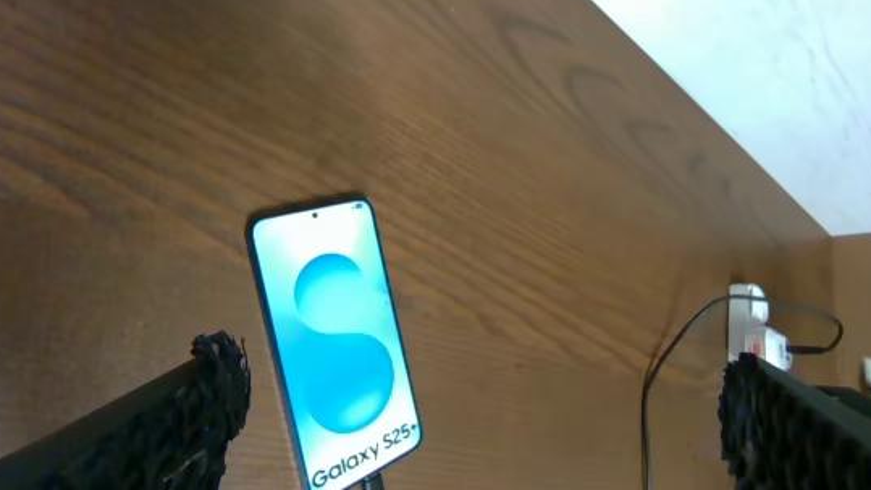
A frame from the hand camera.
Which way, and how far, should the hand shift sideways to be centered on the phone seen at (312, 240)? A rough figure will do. Should be 10 centimetres left.
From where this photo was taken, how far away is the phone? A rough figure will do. Maybe 29 centimetres.
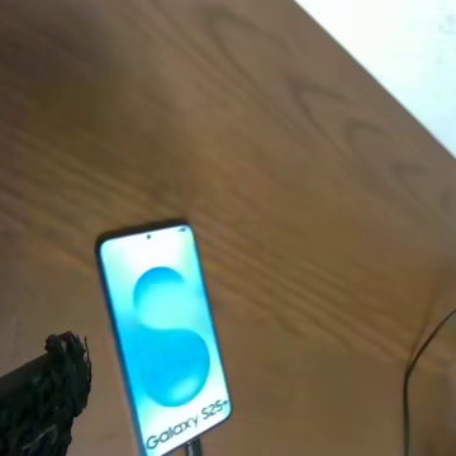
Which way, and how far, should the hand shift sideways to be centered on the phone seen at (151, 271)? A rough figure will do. Should be 9 centimetres left.
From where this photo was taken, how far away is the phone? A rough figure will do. Maybe 30 centimetres.
